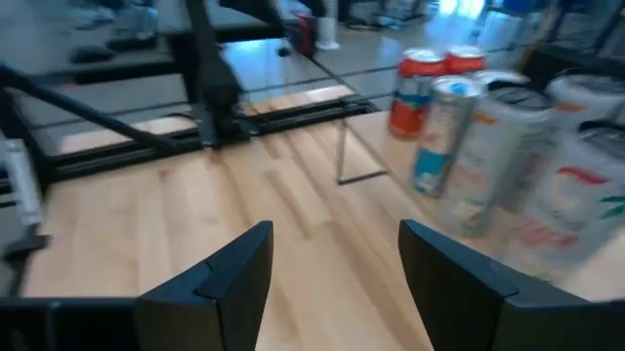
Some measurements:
How far ahead of your fingertips is the silver can at pixel [573, 211], counting only the way the gripper faces (m)?
About 0.113 m
How far must the arm move sideways so the gripper is aligned with the silver can at pixel [573, 211] (m)?
0.183 m right
